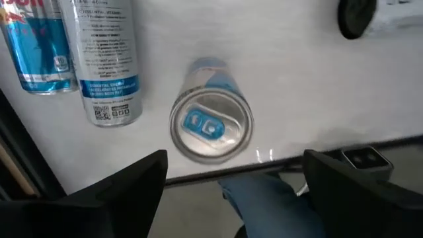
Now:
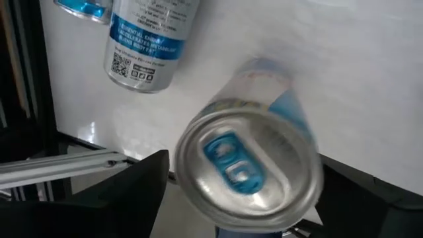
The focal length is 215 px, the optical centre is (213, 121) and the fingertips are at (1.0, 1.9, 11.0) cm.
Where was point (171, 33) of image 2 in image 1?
[126, 74]
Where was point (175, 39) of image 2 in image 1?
[131, 76]
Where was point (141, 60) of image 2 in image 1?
[115, 102]
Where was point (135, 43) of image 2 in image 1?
[105, 92]
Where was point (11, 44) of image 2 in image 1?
[5, 152]
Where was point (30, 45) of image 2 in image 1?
[17, 137]
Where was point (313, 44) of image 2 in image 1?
[228, 33]
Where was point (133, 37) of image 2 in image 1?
[102, 89]
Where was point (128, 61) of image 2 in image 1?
[106, 107]
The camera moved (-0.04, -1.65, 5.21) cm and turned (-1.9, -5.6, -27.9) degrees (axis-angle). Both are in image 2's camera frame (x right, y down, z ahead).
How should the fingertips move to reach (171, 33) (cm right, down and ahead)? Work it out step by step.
In image 1: (126, 74)
Lens distortion: small
With the camera's turn undone = (126, 74) rotated by (1.9, 5.6, 27.9) degrees = (181, 38)
Parallax in x = 181 − 171 = 10 px
Pixels from centre = 181 − 213 = -32 px
Depth = (focal length × move right − pixels from centre × move ahead) ÷ parallax = (215 × (-0.04) − (-32) × 5.21) ÷ 10 = (-8.6 − (-166.72)) ÷ 10 = 158.12 ÷ 10 = 15.8 cm
Right of the camera = (x − centre x) × depth ÷ focal length = (171 − 213) × 15.8 ÷ 215 = -3.1 cm
Down from the camera = (y − centre y) × depth ÷ focal length = (33 − 121) × 15.8 ÷ 215 = -6.5 cm
From the fingertips = (right, down, depth) − fingertips = (-3.1, -6.5, 15.8) − (1.0, 1.9, 11.0) = (-4.1, -8.4, 4.8) cm
Between the fingers? no
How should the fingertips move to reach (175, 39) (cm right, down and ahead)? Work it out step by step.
In image 1: (131, 76)
Lens distortion: small
With the camera's turn undone = (131, 76) rotated by (1.9, 5.6, 27.9) degrees = (184, 42)
Parallax in x = 184 − 175 = 9 px, too small to triangulate
Depth by eye ≈ 15.6 cm
Right of the camera = (x − centre x) × depth ÷ focal length = (175 − 213) × 15.6 ÷ 215 = -2.8 cm
Down from the camera = (y − centre y) × depth ÷ focal length = (39 − 121) × 15.6 ÷ 215 = -5.9 cm
From the fingertips = (right, down, depth) − fingertips = (-2.8, -5.9, 15.6) − (1.0, 1.9, 11.0) = (-3.8, -7.8, 4.6) cm
Between the fingers? no
